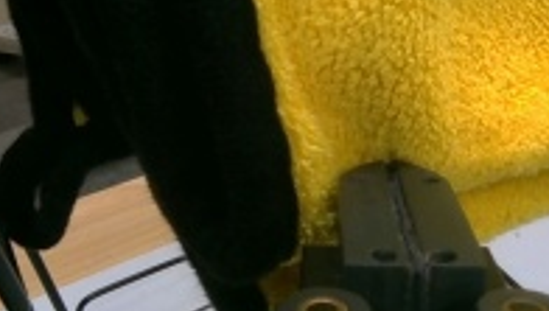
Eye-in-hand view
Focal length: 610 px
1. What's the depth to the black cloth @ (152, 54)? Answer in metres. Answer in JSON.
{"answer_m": 0.100}
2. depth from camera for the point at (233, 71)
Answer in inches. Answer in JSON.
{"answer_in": 4.1}
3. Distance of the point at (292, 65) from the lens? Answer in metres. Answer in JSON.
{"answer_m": 0.097}
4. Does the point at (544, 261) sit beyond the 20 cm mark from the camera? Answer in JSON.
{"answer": true}
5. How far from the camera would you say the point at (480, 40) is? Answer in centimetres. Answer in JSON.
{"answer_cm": 11.6}
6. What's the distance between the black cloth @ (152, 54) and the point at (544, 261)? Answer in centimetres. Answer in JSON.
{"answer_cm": 33.8}
